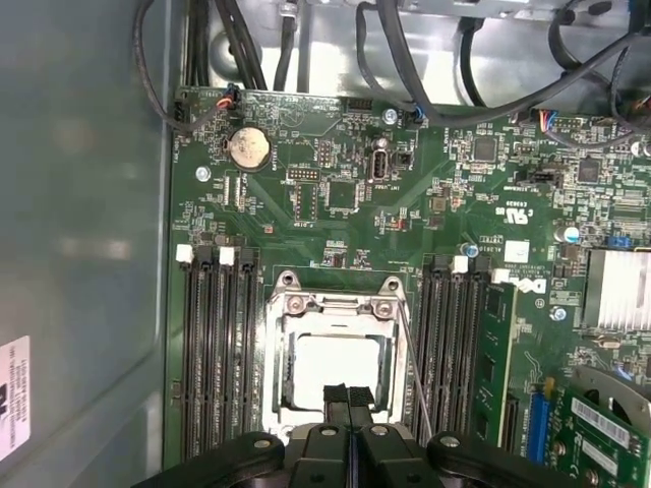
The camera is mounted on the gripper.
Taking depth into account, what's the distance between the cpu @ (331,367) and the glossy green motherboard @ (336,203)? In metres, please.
0.086 m
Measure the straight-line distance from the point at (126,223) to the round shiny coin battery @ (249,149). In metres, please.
0.070 m
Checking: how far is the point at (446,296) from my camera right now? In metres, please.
0.215 m
